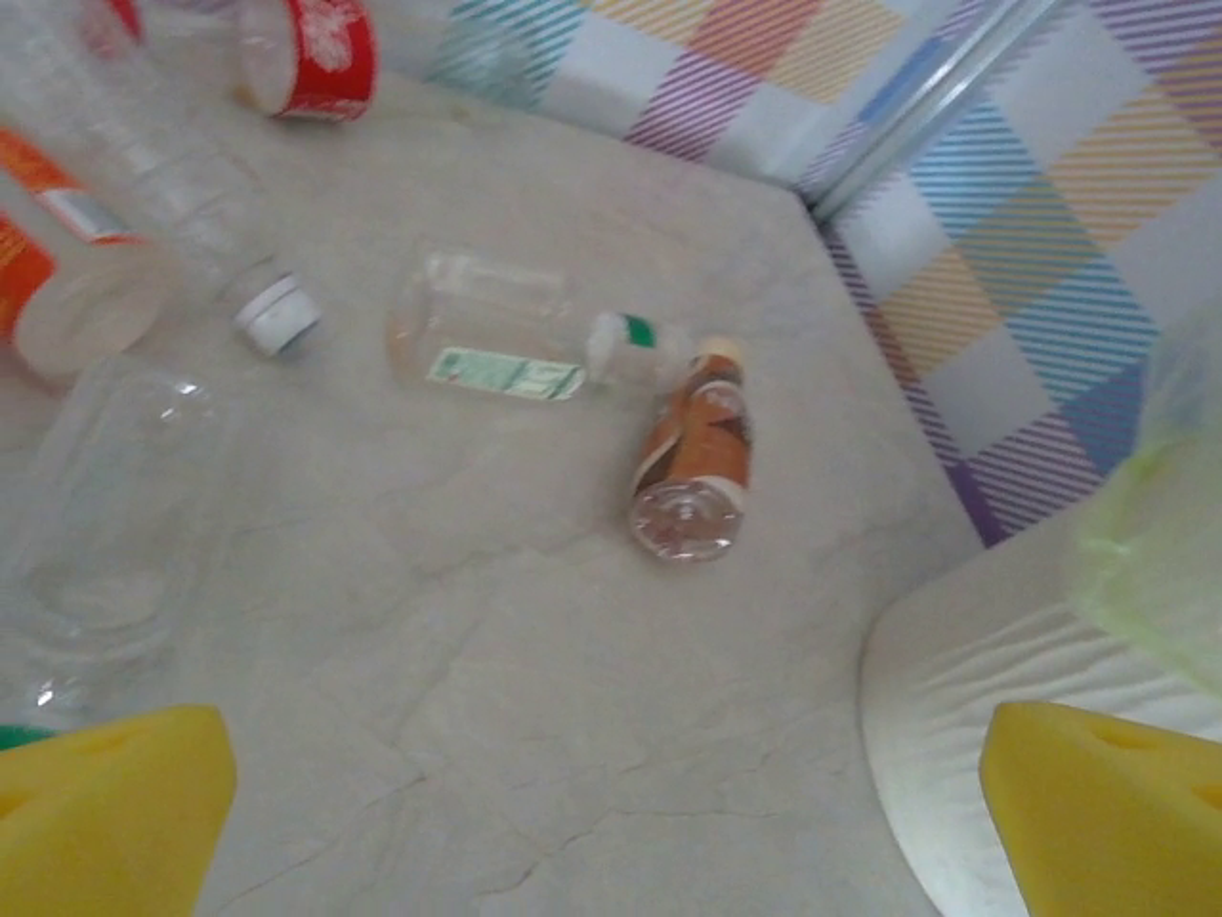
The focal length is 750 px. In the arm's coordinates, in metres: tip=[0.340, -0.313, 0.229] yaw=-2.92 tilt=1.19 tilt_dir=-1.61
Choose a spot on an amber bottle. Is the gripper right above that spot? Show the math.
Amber bottle: at (694, 459)
Spot straight below the gripper: below the picture
Offset right in the picture ≈ 0.139 m
Offset up in the picture ≈ 0.192 m
Picture right, in the arm's axes = (cos(yaw), sin(yaw)) = (cos(-2.92), sin(-2.92)) = (-0.976, -0.220)
Picture up, in the arm's axes = (-sin(yaw), cos(yaw)) = (0.220, -0.976)
Move = offset right × picture right + offset up × picture up = 0.139 × (-0.976, -0.220) + 0.192 × (0.220, -0.976) = (-0.093, -0.218) m
New position = tip + move = (0.340, -0.313) + (-0.093, -0.218) = (0.247, -0.531) m
Length of the move = √((-0.093)² + (-0.218)²) = 0.237 m
Lined up (within 0.02 m)? 0.237 ≥ 0.02, so no
